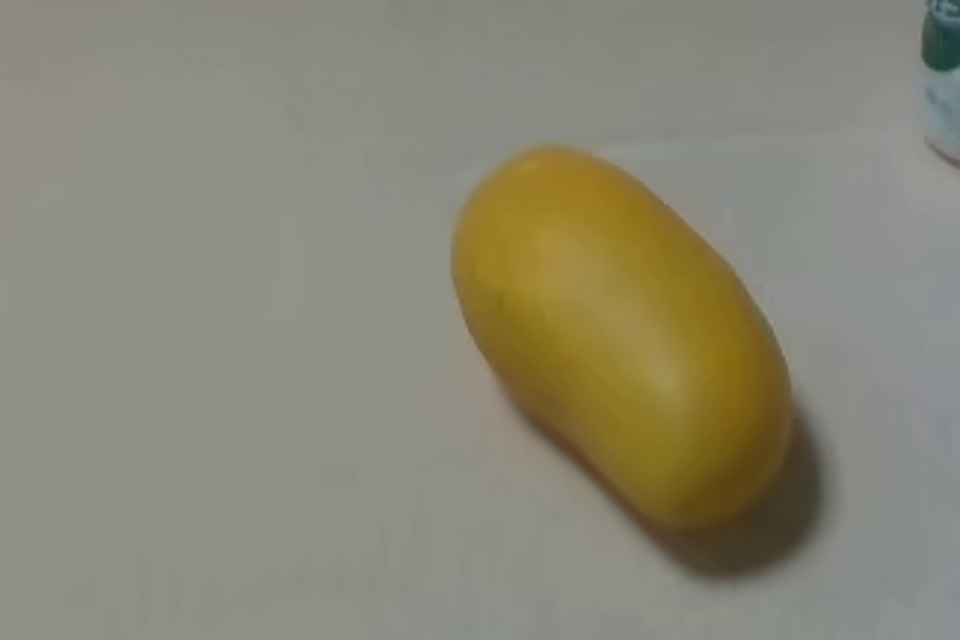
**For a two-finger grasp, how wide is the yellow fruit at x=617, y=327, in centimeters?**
Best guess: 6.0 cm.

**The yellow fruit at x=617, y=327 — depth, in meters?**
Its depth is about 0.414 m.

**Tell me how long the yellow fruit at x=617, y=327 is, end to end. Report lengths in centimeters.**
10.6 cm end to end.

